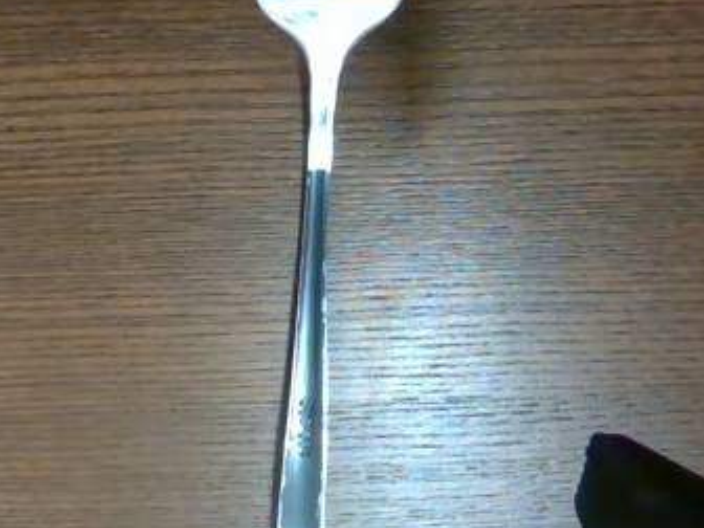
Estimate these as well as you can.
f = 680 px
The distance from the camera to the spot at (589, 315) is 16 centimeters.
The camera's distance to the spot at (202, 411) comes out to 16 centimeters.
The spot at (602, 409) has a depth from the camera of 17 centimeters.
Looking through the camera, the spot at (472, 59) is about 13 centimeters away.
